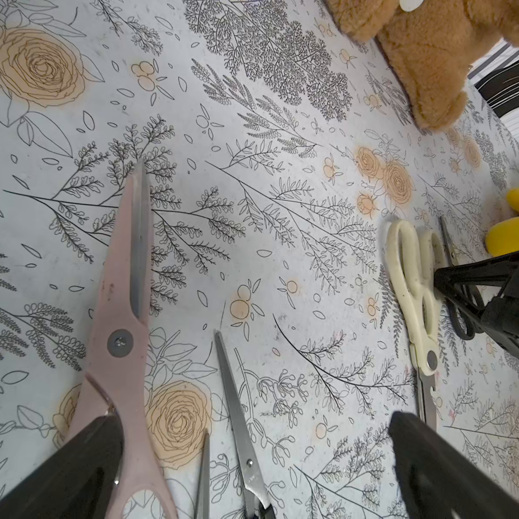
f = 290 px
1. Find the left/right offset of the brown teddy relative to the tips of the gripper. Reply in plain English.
For the brown teddy: 16.7cm right.
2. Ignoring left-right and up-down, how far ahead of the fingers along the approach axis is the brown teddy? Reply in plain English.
25.8cm along the approach axis.
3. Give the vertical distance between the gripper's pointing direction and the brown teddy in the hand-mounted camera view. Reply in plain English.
It's 13.6cm up.
